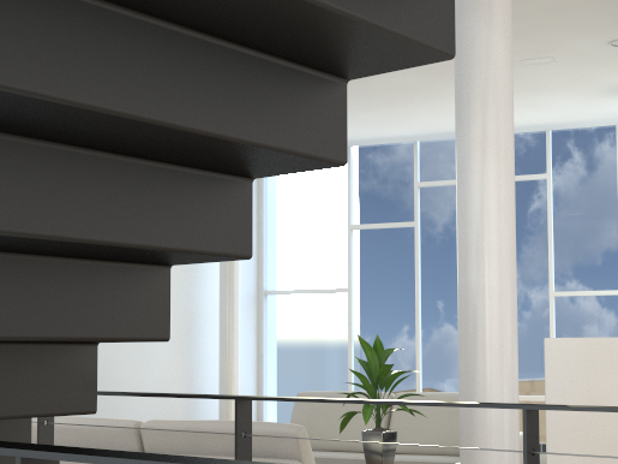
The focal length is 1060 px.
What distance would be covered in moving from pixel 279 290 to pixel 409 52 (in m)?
6.65

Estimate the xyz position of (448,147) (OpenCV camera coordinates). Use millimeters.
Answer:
(1055, -639, 8070)

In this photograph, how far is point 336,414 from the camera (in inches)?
248

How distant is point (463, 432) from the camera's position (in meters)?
2.61

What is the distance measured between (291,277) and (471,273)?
5.88m

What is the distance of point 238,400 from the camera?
2277mm

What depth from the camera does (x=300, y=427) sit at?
3555 mm

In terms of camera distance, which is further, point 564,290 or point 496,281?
point 564,290

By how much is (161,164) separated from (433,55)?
0.54m

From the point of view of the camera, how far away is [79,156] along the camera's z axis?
187cm

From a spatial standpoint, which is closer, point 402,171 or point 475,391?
point 475,391

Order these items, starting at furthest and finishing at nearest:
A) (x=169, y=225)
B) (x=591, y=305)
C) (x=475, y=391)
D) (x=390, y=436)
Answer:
(x=591, y=305)
(x=390, y=436)
(x=475, y=391)
(x=169, y=225)

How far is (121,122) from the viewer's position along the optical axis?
5.47 ft

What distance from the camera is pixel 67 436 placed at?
390 cm

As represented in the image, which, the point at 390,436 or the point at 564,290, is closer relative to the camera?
the point at 390,436

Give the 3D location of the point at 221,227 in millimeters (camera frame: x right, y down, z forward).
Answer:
(-175, -8, 2130)

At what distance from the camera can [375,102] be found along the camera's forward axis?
6.89 m

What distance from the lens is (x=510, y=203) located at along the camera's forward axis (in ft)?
8.71

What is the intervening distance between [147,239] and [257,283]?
656 cm

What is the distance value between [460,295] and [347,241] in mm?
5656

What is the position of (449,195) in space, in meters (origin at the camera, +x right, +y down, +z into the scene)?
(1.06, -0.27, 8.03)

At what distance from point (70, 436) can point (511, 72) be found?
2168 millimetres

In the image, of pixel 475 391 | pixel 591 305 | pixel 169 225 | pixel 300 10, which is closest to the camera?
pixel 300 10
